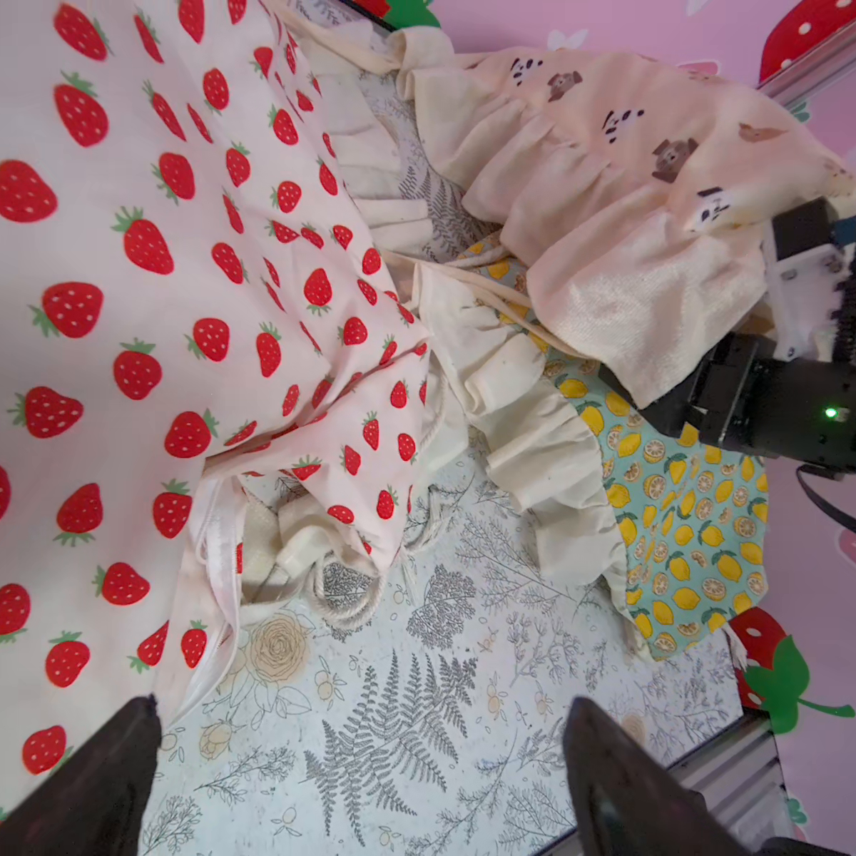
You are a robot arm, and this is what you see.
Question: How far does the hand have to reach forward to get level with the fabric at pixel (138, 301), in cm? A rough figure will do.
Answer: 11

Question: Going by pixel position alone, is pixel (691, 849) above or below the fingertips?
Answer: below

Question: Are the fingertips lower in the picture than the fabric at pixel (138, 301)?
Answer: yes

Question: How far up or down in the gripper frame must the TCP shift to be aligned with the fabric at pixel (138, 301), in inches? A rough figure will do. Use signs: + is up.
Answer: +2

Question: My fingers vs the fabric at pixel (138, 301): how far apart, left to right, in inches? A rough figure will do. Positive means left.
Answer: +3

